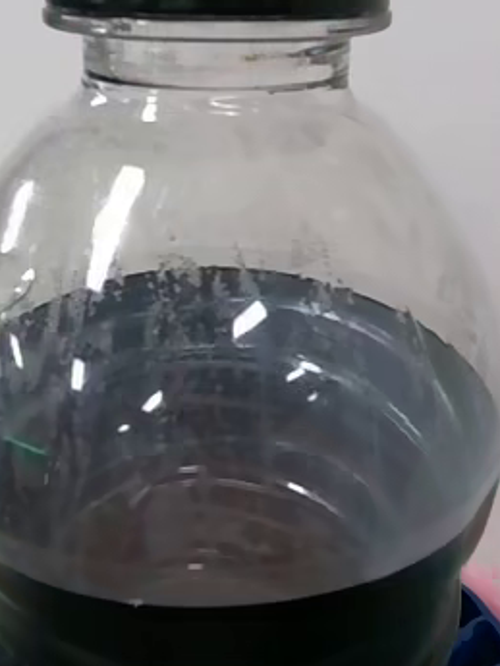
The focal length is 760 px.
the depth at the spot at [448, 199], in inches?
11.8 inches.
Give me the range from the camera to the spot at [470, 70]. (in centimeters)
27.7 centimeters.
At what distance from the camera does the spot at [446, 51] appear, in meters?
0.280 meters.
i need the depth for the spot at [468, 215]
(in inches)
11.6 inches.
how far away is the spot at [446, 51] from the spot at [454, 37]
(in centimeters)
0.5 centimeters.
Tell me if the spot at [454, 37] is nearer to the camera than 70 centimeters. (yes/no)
Yes.
